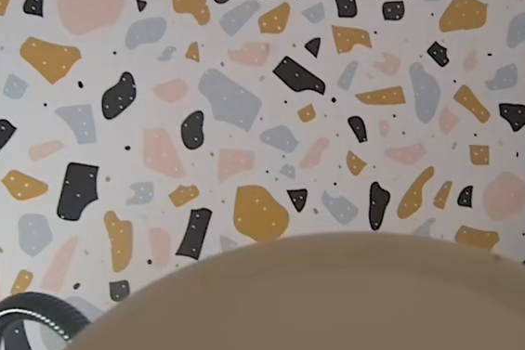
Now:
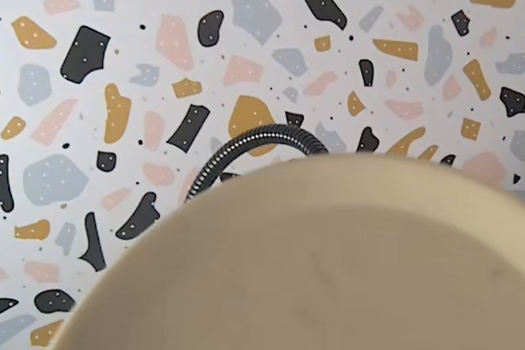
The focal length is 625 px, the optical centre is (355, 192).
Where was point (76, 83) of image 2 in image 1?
[75, 220]
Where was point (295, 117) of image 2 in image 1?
[297, 194]
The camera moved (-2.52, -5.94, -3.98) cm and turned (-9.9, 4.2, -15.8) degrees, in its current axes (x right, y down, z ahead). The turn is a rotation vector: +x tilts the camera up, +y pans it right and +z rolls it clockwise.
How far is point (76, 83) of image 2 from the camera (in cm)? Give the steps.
Match in image 1: (75, 220)
Lens distortion: small, but non-square pixels can throw off triangulation
Depth by eye ~ 64.1 cm
